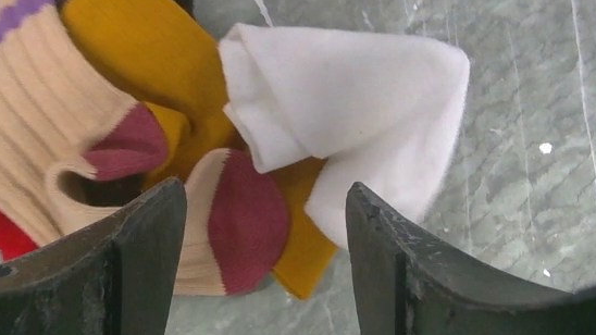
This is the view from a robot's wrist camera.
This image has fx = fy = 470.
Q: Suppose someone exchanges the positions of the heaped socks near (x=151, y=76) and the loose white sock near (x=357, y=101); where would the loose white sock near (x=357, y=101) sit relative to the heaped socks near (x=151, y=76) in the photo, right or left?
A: Left
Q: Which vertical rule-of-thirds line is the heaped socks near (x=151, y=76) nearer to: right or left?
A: Left
